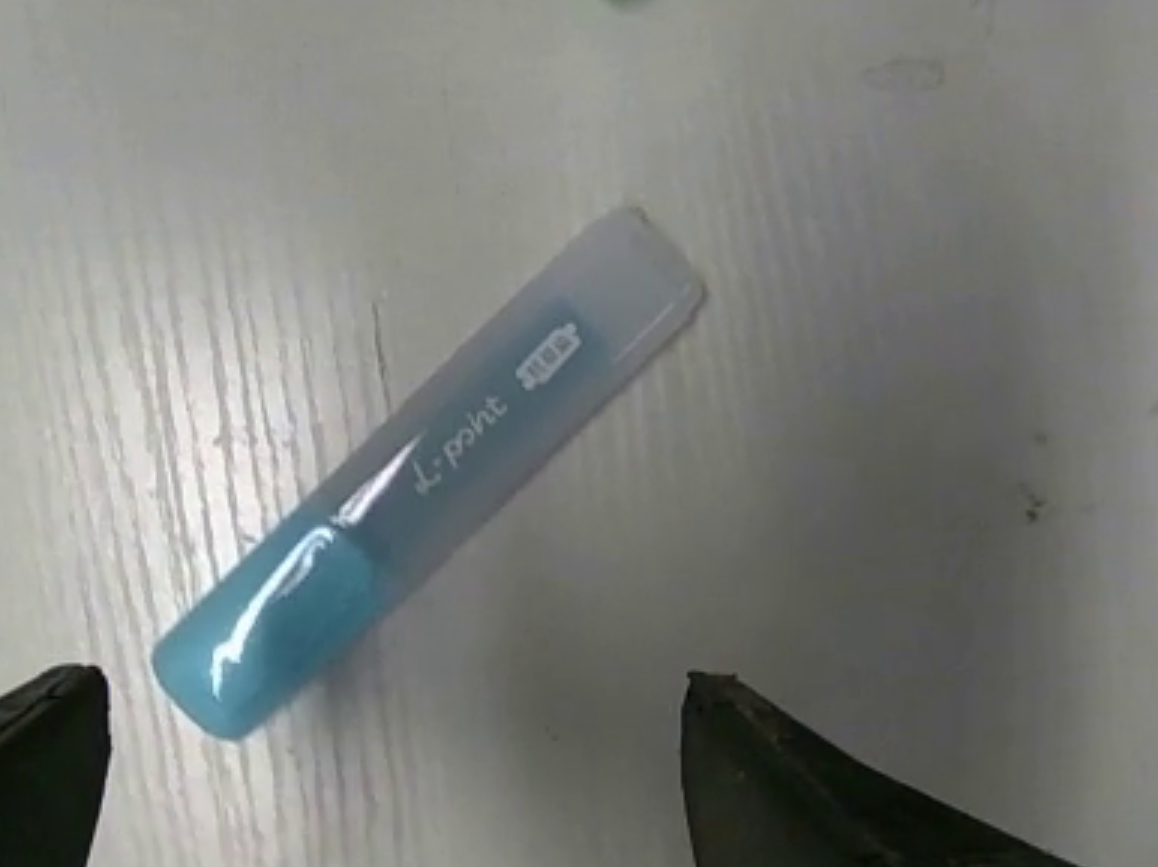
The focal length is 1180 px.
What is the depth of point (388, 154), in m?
0.21
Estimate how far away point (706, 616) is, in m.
0.22
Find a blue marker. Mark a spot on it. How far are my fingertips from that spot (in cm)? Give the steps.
Where the fingertips would meet: at (388, 699), depth ≈ 14.9 cm
Blue marker: at (616, 298), depth ≈ 20.6 cm
Ahead = object depth - fingertip depth = 20.6 - 14.9 = 5.7 cm
Right of the fingertips ≈ 3.8 cm
Down from the fingertips ≈ -6.3 cm
Straight-line distance = sqrt(ahead^2 + right^2 + down^2) = sqrt(5.7^2 + 3.8^2 + (-6.3)^2) = 9.3 cm
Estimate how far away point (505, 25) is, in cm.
20.7
